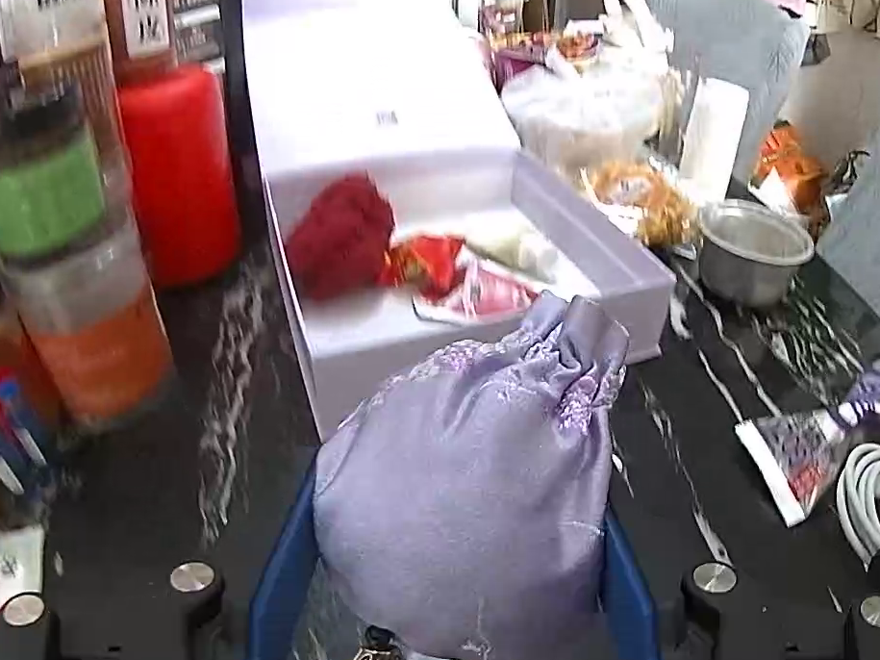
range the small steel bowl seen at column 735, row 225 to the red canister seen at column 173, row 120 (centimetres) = 43
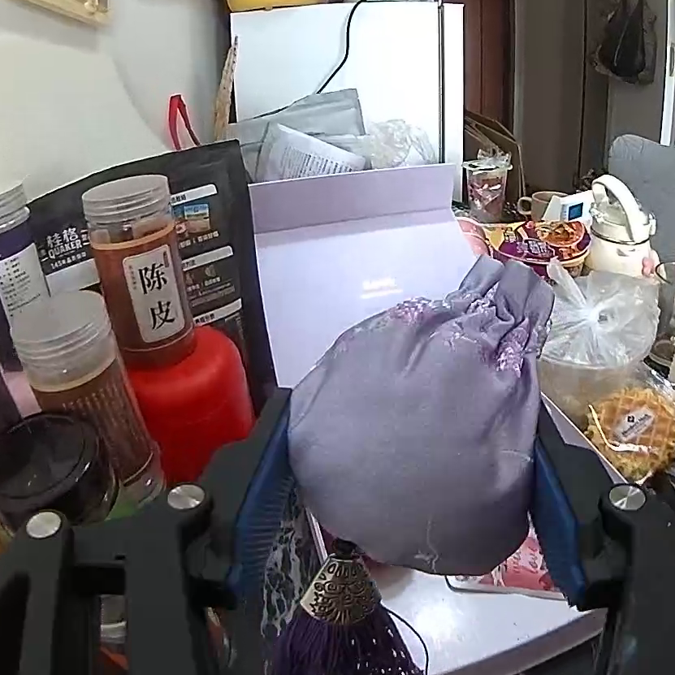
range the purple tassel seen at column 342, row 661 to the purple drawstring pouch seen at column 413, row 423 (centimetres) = 6
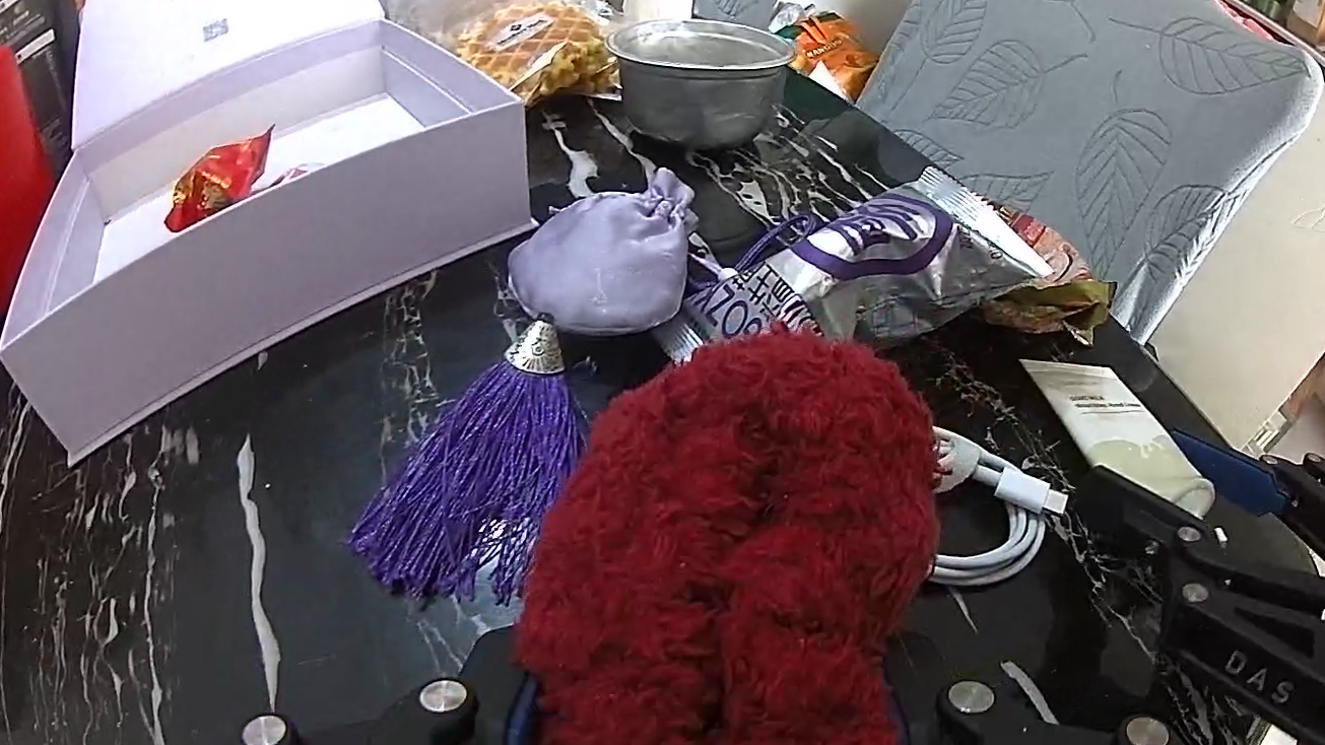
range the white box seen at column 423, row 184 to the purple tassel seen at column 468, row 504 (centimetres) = 12
